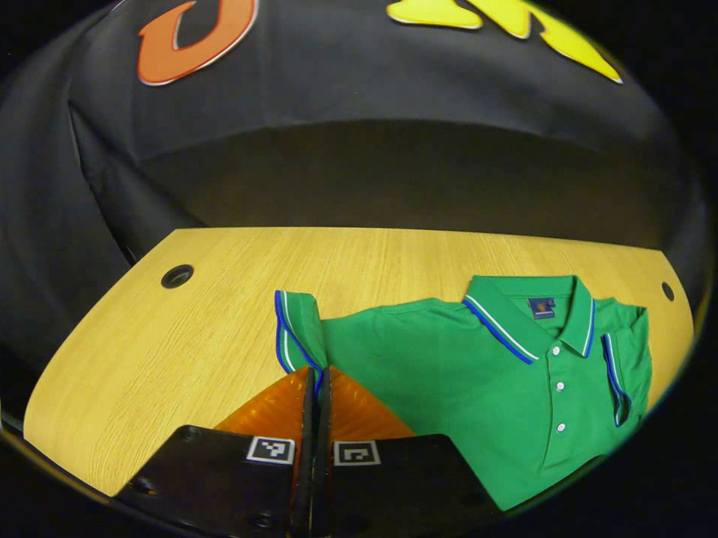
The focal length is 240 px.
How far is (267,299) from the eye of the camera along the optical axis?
265mm

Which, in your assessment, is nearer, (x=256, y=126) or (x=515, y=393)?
(x=515, y=393)

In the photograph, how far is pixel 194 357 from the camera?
0.196 meters

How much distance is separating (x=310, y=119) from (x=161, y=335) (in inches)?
13.82

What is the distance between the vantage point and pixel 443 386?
0.477 feet

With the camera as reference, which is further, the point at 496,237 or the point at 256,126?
the point at 496,237

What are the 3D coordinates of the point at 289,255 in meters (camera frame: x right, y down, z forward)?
(-0.097, -0.022, 0.326)

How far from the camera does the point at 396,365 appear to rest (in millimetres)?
167

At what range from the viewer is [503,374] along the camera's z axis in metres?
0.147

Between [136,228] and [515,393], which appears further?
[136,228]

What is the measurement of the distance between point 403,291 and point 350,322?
84 millimetres

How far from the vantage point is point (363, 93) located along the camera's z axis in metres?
0.188

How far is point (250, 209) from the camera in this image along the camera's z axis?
34.7 cm

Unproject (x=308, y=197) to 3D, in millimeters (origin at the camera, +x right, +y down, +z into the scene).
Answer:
(-70, -115, 320)

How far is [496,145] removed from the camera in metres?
0.210

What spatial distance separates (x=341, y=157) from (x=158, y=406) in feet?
1.276

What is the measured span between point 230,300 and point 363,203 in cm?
22.8
